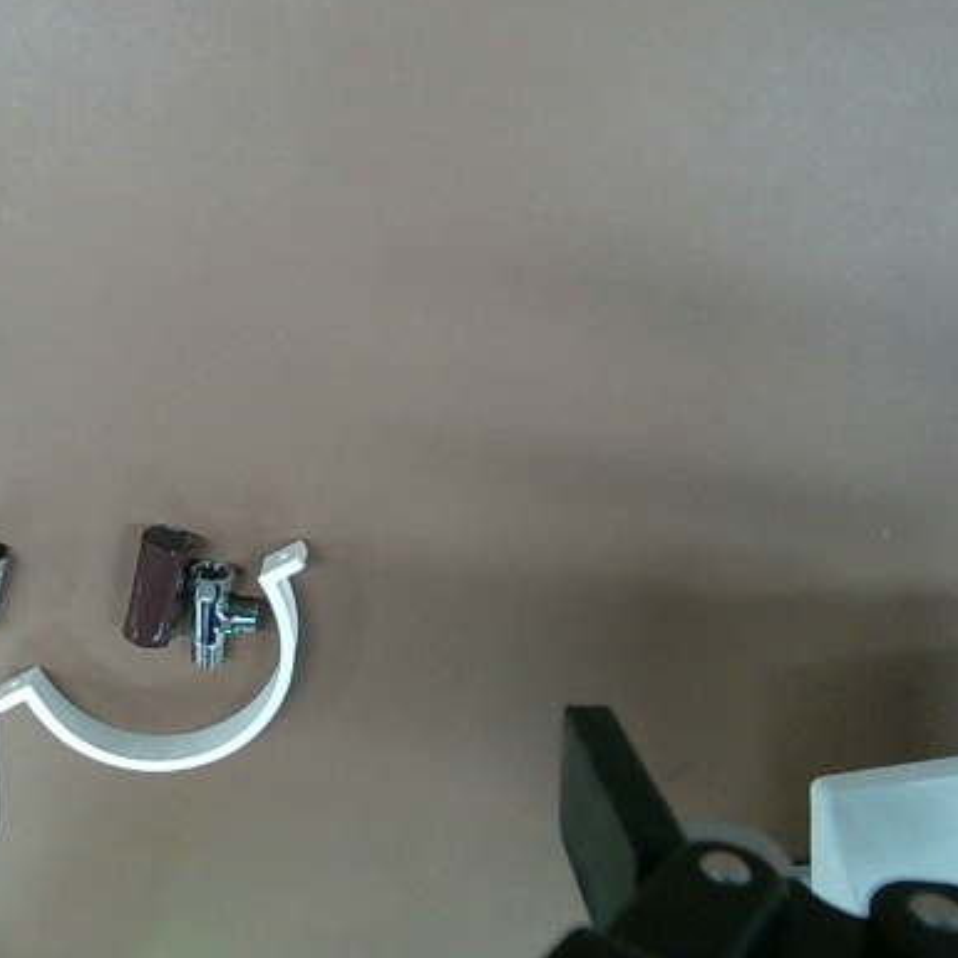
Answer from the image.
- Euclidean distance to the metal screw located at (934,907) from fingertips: 9.8 cm
